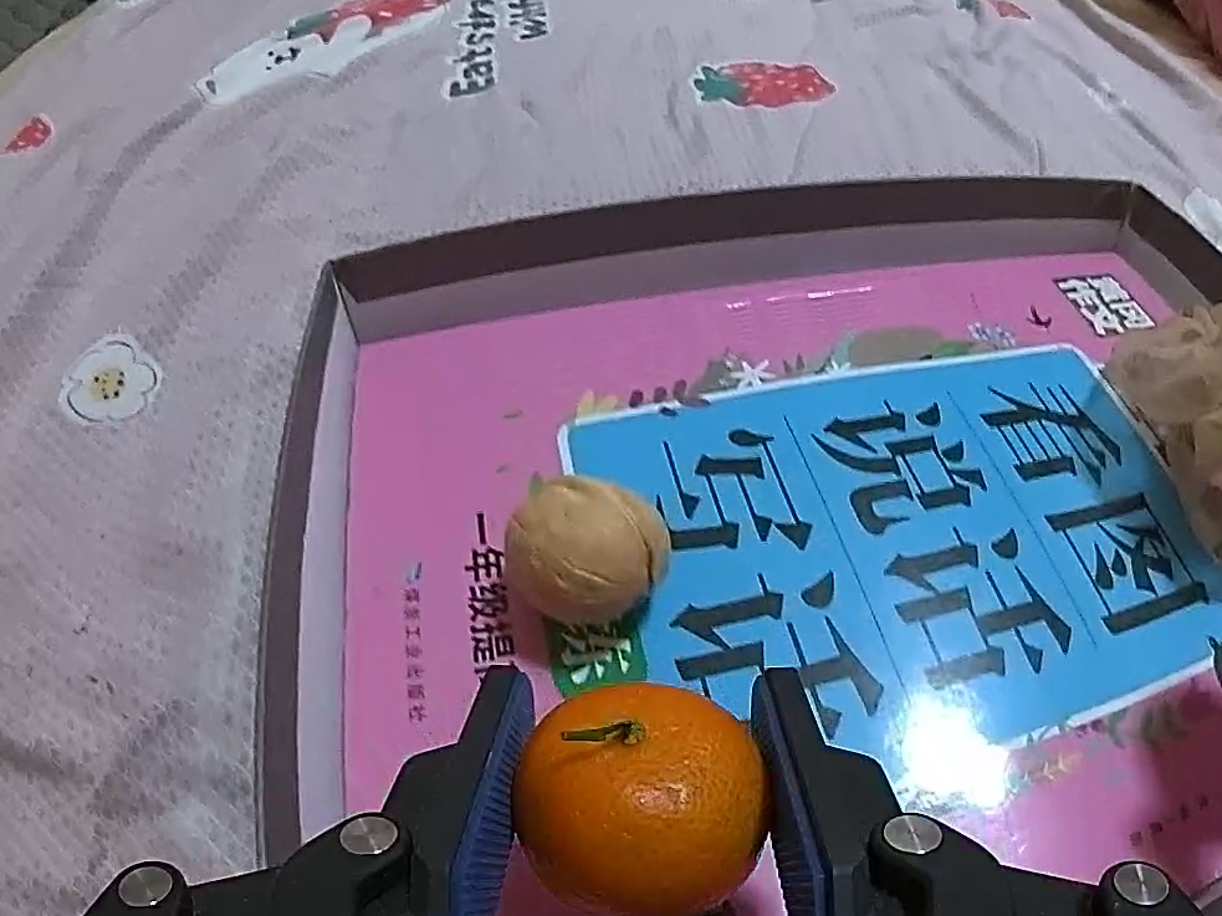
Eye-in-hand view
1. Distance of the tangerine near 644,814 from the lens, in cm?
9.1 cm.
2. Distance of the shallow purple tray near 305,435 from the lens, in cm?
17.4 cm.
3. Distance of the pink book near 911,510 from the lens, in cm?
18.1 cm.
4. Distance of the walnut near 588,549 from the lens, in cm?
14.8 cm.
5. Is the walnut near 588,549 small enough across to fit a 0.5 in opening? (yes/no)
No.
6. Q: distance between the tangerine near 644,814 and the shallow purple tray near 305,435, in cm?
12.9 cm.
